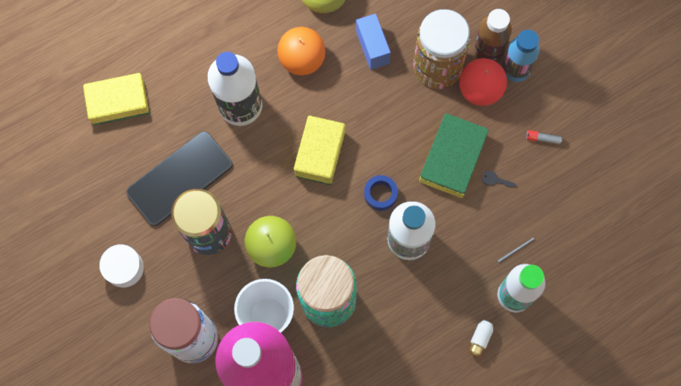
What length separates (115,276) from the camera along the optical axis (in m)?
1.357

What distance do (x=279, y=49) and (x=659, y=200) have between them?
59.5cm

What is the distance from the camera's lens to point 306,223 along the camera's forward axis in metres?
1.405

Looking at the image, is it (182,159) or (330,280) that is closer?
(330,280)

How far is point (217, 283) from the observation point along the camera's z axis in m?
1.383

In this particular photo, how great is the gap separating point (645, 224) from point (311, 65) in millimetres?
535

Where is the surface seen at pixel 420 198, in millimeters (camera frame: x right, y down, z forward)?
(116, 8, 1413)

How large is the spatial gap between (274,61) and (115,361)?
1.637 feet

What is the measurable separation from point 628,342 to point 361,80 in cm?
54.0

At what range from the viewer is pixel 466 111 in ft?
4.752

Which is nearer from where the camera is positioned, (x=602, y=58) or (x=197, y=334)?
(x=197, y=334)

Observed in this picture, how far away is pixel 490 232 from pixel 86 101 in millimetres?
621

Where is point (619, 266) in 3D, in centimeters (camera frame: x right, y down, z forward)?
(39.7, 10.5, 138.1)

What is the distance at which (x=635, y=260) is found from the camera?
54.43 inches

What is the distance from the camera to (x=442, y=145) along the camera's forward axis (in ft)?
4.609

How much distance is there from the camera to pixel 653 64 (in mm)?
1464

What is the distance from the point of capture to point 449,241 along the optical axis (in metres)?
1.394

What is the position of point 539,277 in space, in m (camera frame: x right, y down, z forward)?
(0.253, 0.107, 1.238)

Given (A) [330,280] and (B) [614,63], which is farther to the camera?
(B) [614,63]

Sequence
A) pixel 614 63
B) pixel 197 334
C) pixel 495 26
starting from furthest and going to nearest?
pixel 614 63
pixel 495 26
pixel 197 334

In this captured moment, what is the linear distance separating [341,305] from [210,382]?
241 millimetres

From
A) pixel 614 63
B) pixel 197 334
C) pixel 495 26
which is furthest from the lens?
pixel 614 63

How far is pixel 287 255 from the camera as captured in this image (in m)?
1.347
